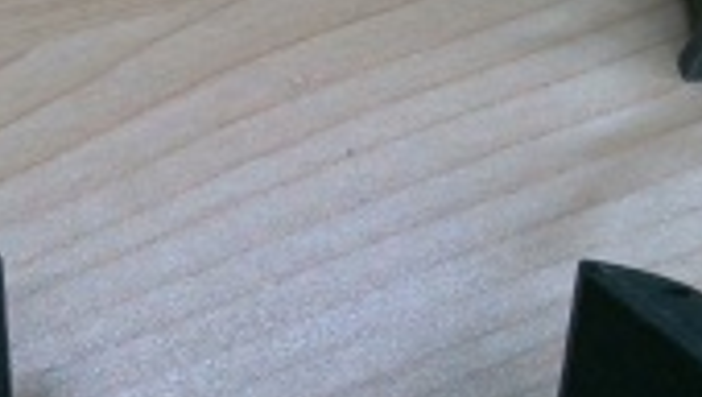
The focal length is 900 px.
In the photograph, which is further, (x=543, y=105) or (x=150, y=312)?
(x=543, y=105)

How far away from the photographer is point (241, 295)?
0.119 meters

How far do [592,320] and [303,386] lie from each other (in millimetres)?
39

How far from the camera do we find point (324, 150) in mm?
134

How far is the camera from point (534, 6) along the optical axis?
0.156m

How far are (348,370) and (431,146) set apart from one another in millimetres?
38

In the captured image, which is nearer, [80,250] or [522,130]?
[80,250]

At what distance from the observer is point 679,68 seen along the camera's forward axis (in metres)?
0.153

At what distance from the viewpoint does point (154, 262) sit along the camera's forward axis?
12.0 centimetres

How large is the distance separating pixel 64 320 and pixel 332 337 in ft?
0.116

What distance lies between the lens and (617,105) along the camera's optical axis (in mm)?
147

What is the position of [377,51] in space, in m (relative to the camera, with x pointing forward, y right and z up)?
(0.145, 0.004, 0.023)

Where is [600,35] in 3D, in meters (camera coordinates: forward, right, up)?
(0.154, 0.039, 0.026)

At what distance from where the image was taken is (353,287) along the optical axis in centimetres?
12.3

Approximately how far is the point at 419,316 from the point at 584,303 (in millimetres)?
33

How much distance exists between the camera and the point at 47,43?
0.136 meters

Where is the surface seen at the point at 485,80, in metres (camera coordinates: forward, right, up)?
(0.146, 0.020, 0.018)

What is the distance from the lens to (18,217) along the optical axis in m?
0.120

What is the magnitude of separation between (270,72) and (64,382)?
0.190ft

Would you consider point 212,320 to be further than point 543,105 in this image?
No

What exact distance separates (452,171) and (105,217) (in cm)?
5.1
